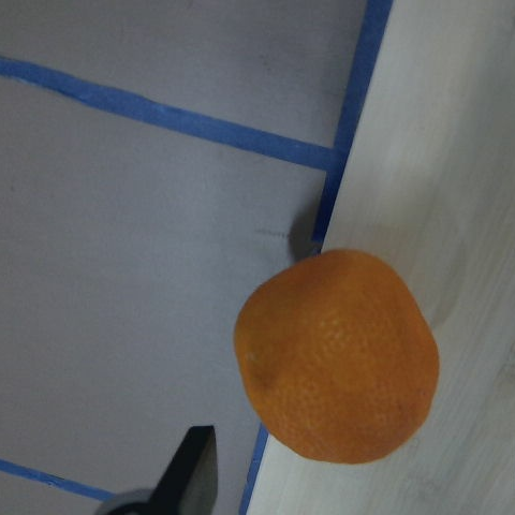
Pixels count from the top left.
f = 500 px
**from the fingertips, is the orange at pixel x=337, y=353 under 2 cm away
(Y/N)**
N.

